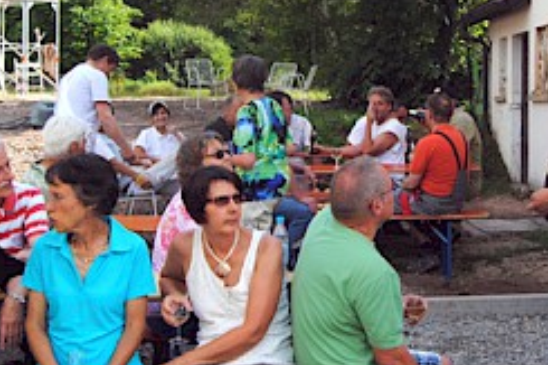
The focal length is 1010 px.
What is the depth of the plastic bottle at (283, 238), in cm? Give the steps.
Edge pixels: (278, 215), (285, 269)
Physical size ≈ 31.5 cm
Apparent size = √((285 - 278)² + (269 - 215)²) = 54 px
Distance = focal length × physical size / apparent size = 1010 × 31.5 / 54 = 589.2 cm
